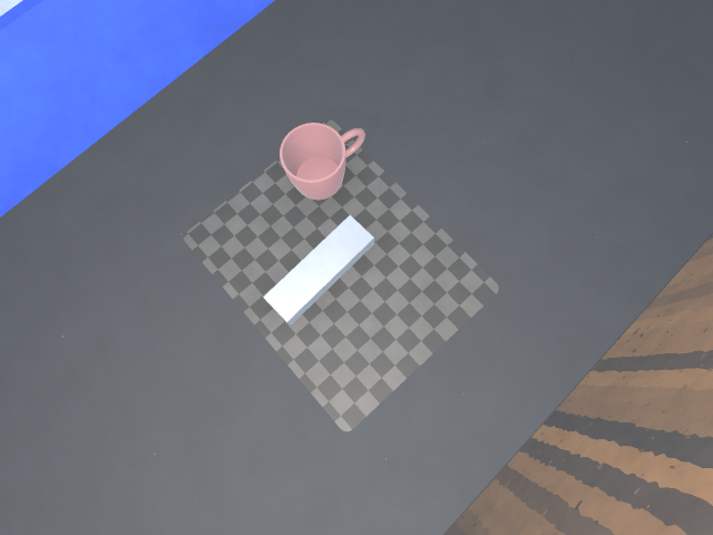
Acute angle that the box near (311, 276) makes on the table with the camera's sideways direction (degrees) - 45 degrees
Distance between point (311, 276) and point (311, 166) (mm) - 179 mm
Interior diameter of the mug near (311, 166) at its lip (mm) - 81 mm
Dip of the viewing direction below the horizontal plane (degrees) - 76 degrees
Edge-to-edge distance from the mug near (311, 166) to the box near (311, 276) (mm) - 45 mm
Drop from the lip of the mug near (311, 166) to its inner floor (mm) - 73 mm
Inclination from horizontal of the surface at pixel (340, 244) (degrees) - 0 degrees
